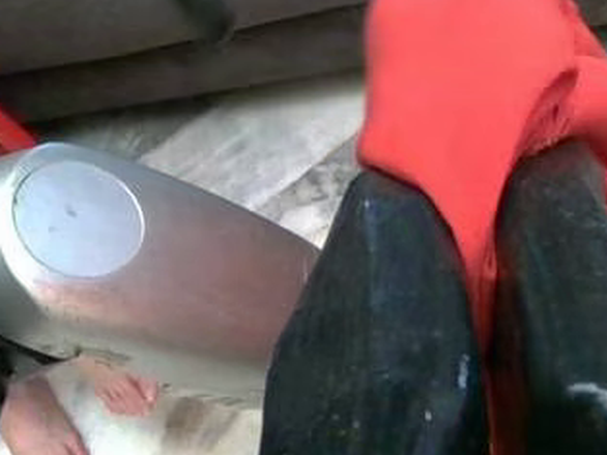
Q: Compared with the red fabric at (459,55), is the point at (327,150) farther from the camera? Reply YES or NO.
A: YES
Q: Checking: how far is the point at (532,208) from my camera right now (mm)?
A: 64 mm
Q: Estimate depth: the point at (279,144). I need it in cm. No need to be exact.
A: 120 cm
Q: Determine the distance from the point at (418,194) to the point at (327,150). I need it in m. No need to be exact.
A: 1.08 m
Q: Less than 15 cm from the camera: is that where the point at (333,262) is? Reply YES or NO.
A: YES
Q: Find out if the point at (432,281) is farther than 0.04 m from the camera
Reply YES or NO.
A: YES
